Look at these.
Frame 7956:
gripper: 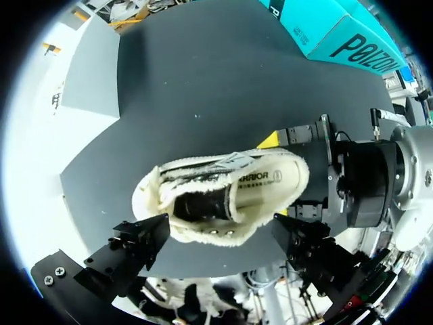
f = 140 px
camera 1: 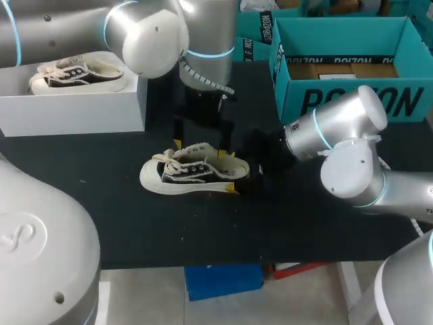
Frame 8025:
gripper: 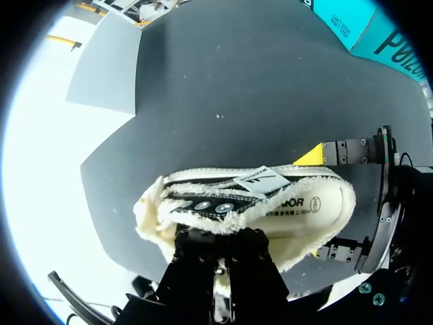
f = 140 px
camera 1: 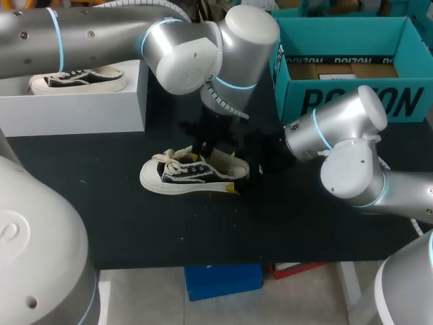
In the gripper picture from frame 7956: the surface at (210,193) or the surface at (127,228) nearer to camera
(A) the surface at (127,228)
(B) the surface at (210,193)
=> A
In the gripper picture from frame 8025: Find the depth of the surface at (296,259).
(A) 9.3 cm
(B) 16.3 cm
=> A
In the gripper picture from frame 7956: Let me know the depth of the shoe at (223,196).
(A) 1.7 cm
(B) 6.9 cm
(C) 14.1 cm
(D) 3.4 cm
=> C
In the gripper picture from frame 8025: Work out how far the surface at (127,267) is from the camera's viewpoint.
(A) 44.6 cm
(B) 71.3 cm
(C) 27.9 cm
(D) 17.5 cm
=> C
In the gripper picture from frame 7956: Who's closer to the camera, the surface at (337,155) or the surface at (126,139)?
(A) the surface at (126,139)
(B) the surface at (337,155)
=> B
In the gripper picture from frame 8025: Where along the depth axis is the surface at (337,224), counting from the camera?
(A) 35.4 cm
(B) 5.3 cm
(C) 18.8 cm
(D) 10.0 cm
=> D
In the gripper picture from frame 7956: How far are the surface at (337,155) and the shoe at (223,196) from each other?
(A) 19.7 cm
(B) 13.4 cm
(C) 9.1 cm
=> B
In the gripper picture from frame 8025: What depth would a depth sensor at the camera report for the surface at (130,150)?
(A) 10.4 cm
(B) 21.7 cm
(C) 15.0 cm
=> B
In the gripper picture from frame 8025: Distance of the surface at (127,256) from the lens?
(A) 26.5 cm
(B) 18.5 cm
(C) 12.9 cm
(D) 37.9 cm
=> A
